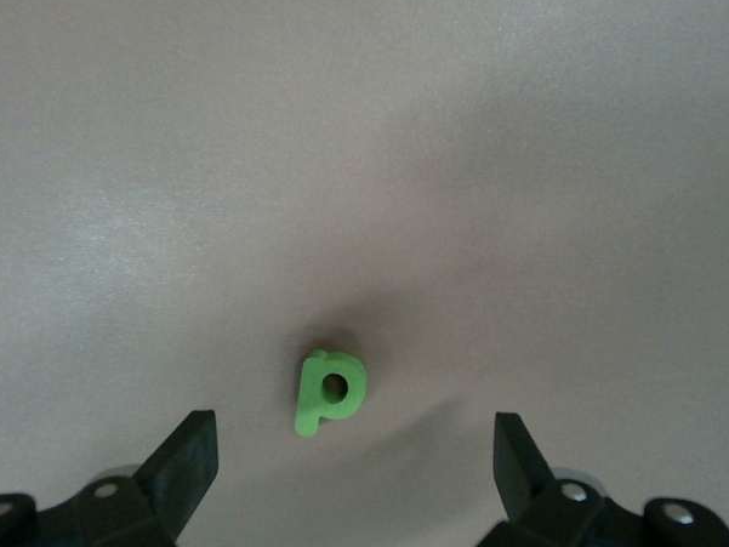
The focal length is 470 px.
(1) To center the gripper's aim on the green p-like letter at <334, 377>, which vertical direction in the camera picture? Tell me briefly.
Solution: Up, toward the green p-like letter at <334, 377>.
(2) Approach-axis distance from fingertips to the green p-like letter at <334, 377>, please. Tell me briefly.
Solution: 1.6 centimetres.
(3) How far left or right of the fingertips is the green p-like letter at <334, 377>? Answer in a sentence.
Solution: I'd say 0.9 centimetres to the left.
